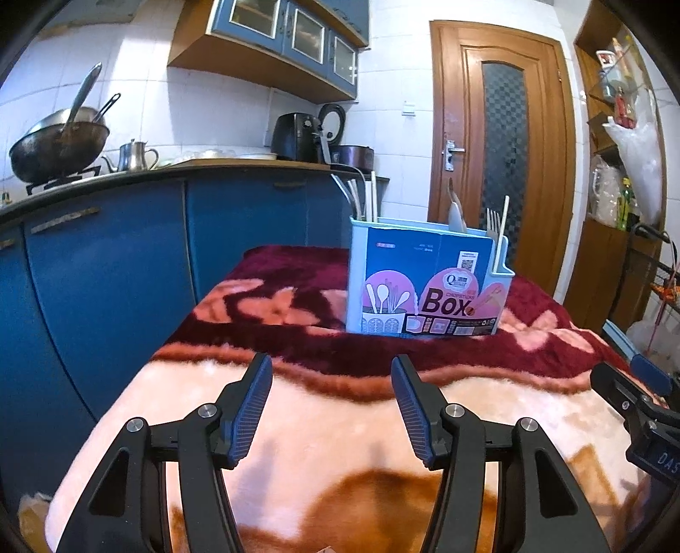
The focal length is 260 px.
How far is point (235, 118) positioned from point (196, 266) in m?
0.911

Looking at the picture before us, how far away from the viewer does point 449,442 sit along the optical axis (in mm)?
63

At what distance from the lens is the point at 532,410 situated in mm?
153

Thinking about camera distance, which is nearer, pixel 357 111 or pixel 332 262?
pixel 332 262

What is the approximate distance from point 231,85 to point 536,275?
1.898 metres

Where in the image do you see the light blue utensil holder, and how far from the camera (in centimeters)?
[425, 285], 23.5 centimeters

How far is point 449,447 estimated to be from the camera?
0.061 meters

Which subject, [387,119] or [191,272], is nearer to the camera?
[191,272]

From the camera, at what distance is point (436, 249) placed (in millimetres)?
219

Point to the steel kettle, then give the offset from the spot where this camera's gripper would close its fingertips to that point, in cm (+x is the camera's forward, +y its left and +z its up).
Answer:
(134, 155), offset (47.5, 67.6, 49.2)

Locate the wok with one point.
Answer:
(58, 145)

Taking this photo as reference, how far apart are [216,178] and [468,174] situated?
125.7 centimetres

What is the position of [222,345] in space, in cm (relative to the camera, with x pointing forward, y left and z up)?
(23.2, 10.8, -5.2)

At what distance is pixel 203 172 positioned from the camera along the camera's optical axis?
50.8 centimetres

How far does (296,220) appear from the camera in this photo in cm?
86.5

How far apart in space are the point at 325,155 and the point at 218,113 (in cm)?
56.1

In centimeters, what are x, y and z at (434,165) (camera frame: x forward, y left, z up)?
(127.1, -56.4, 70.3)

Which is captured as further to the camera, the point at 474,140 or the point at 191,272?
the point at 474,140

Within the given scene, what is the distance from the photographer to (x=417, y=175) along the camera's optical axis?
1364mm

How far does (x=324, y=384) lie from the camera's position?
193 mm
